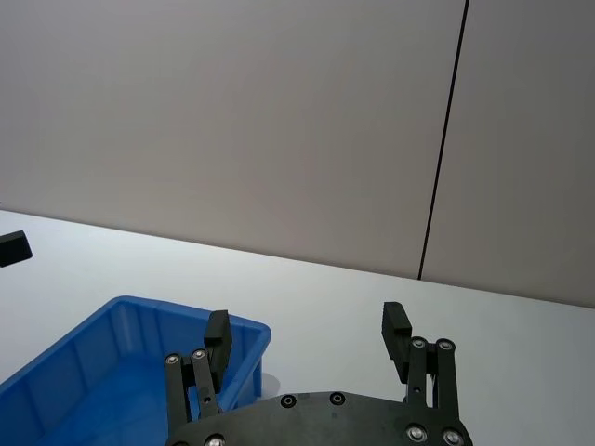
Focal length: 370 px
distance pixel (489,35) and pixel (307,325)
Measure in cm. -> That's roughly 41.6 cm.
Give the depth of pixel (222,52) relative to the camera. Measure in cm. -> Its depth is about 53.9 cm.
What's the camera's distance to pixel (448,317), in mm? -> Pixel (448,317) sits about 485 mm away.
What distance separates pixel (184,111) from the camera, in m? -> 0.591 m or so.
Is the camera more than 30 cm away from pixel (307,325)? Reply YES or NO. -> YES
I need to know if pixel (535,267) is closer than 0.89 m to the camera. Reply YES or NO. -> YES
